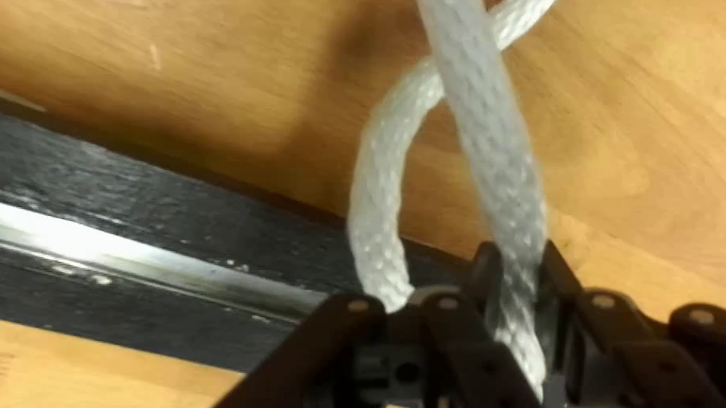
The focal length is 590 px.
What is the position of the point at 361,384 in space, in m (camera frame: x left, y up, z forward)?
(0.000, -0.031, 0.100)

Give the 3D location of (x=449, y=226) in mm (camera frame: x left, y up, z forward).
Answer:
(-41, -11, 275)

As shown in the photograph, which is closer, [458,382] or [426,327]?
[458,382]

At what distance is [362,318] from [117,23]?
0.161 m

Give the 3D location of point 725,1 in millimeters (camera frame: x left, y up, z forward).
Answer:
(-162, 91, 252)

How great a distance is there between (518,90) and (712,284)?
172 millimetres

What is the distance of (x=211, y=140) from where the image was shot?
242 millimetres

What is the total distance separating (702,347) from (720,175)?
21.8 centimetres

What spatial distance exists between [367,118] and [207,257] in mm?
90

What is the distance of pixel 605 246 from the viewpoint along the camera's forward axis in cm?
29.4

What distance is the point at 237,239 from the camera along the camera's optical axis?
0.200 m

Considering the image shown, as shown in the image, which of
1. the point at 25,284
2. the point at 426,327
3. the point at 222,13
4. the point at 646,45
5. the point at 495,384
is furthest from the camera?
the point at 646,45

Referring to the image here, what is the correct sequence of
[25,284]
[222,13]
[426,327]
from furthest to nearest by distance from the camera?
1. [222,13]
2. [25,284]
3. [426,327]

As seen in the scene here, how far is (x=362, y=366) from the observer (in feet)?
0.354

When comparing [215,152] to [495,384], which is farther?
[215,152]

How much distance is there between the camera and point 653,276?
307 mm

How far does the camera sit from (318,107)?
24.4 cm

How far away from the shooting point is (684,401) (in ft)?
0.278

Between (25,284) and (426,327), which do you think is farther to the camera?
(25,284)

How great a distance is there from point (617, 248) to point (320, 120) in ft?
0.553

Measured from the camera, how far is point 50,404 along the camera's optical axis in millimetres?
275

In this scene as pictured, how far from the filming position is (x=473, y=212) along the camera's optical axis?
275 millimetres

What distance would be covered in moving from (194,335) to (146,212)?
0.049m
